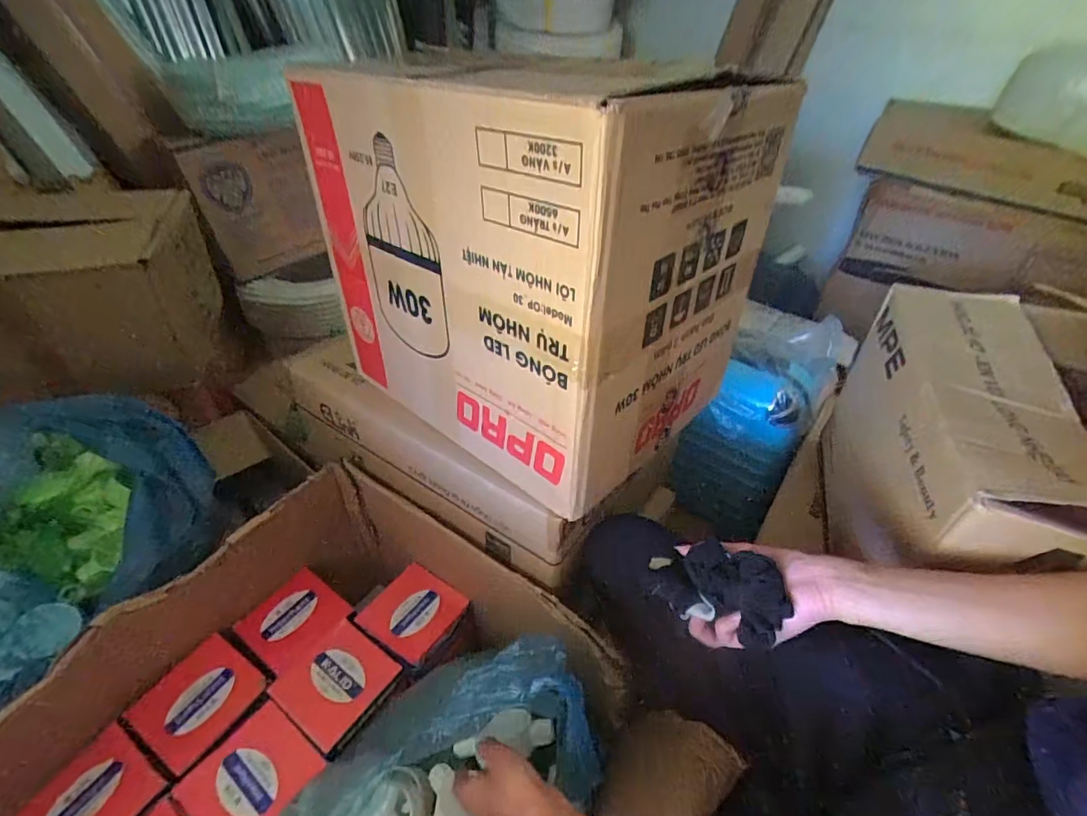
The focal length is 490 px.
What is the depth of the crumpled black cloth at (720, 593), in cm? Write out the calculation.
Edges: (655, 556), (789, 619)
Physical size ≈ 13.2 cm
Size in the image = √((789 − 655)² + (619 − 556)²) = 148 px
Depth = focal length × physical size ÷ size in the image = 490 × 13.2 ÷ 148 = 43.7 cm
